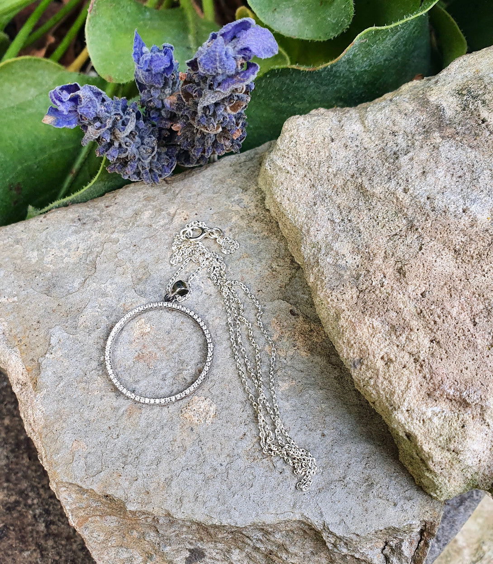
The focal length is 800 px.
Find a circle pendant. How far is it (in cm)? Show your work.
Position in the image: (138, 313)
Edges: (108, 374), (208, 330)
Size in the image = √((208 - 108)² + (374 - 330)²) = 109 px
Actual size ≈ 3.1 cm
Distance from the camera = focal length × actual size / size in the image = 800 × 3.1 / 109 = 22.8 cm
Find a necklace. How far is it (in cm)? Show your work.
Position in the image: (238, 331)
Edges: (174, 237), (303, 489)
Size in the image = √((303 - 174)² + (489 - 237)²) = 283 px
Actual size ≈ 8.1 cm
Distance from the camera = focal length × actual size / size in the image = 800 × 8.1 / 283 = 22.9 cm
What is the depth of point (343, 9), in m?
0.238
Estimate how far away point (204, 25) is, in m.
0.271
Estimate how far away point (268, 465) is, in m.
0.211
